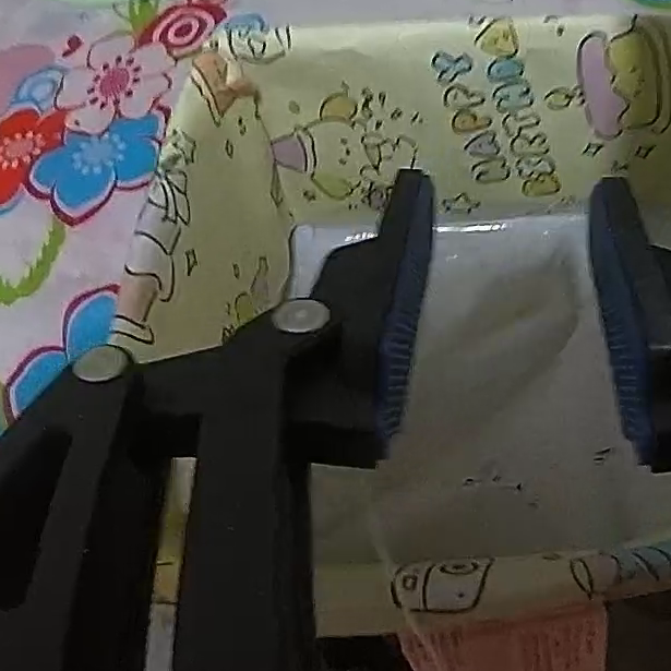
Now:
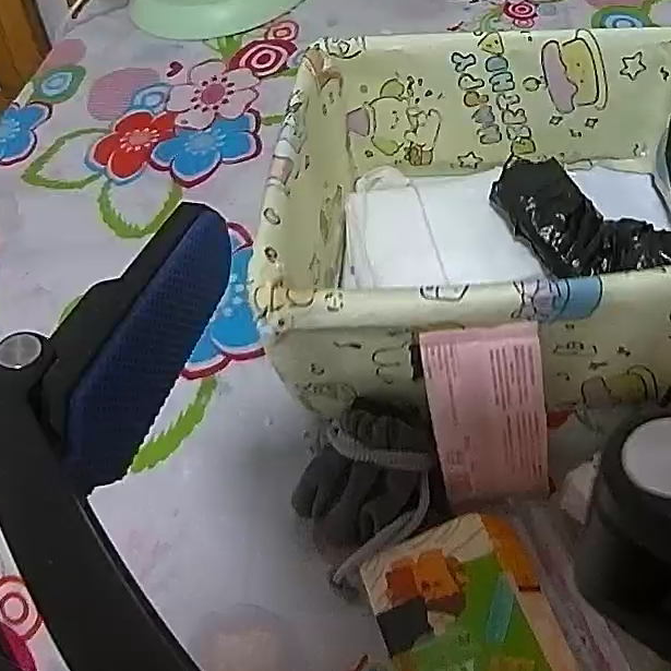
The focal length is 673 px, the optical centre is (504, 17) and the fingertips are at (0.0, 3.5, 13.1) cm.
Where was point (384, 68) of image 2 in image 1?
[325, 76]
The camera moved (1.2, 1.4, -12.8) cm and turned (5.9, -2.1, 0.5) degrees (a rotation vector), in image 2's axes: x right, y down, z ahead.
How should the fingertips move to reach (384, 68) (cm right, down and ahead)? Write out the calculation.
Same point in image 1: (325, 76)
Lens distortion: small
Corrected for the turn = (325, 76) rotated by (-5.9, 2.1, -0.5) degrees = (350, 147)
Parallax in y = 147 - 68 = 79 px
Pixels from centre = 147 - 17 = 130 px
Depth = (focal length × move down - pixels from centre × move ahead) / parallax = (673 × 1.4 - 130 × (-12.8)) / 79 = (942.2 - (-1664)) / 79 = 2606.2 / 79 = 33.0 cm
Right of the camera = (x - centre x) × depth / focal length = (384 - 504) × 33.0 / 673 = -5.9 cm
Down from the camera = (y - centre y) × depth / focal length = (68 - 17) × 33.0 / 673 = 2.5 cm
Offset = (right, down, depth) - fingertips = (-5.9, 2.5, 33.0) - (0.0, 3.5, 13.1) = (-5.9, -1.0, 19.9) cm
Is that point where the fingertips would close? no
